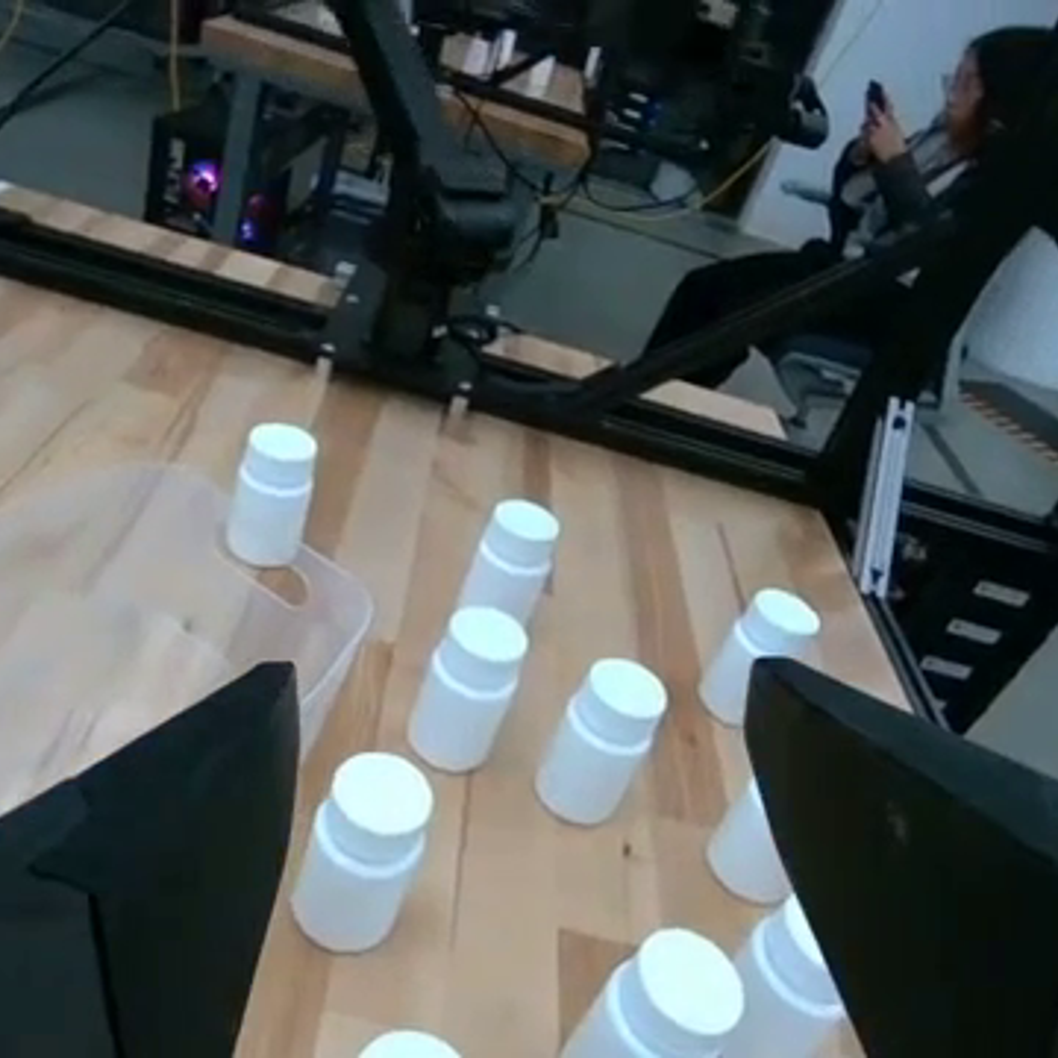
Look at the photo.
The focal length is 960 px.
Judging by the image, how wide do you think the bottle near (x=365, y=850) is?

Measured across, the bottle near (x=365, y=850) comes to 3.9 cm.

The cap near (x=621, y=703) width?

Measured across, the cap near (x=621, y=703) comes to 3.3 cm.

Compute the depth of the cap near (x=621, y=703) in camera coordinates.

In this image, the depth of the cap near (x=621, y=703) is roughly 40.1 cm.

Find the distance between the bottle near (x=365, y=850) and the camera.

The distance from the camera to the bottle near (x=365, y=850) is 32.0 cm.

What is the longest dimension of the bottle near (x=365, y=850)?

Measured along its longest side, the bottle near (x=365, y=850) is about 7.7 cm.

